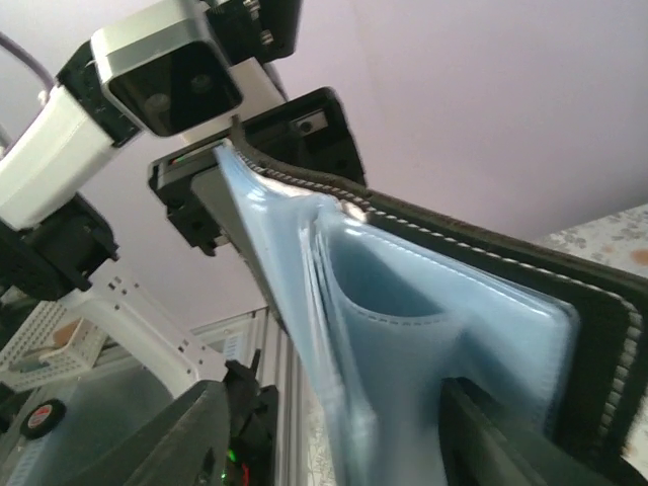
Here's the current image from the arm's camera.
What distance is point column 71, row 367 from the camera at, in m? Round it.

0.90 m.

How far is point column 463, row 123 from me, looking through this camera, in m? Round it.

0.69 m.

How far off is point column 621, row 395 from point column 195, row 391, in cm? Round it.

8 cm.

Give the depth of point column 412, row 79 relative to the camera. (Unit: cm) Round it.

65 cm.

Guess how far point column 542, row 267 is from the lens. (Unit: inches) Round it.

3 in.

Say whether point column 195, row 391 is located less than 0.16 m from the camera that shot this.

Yep.

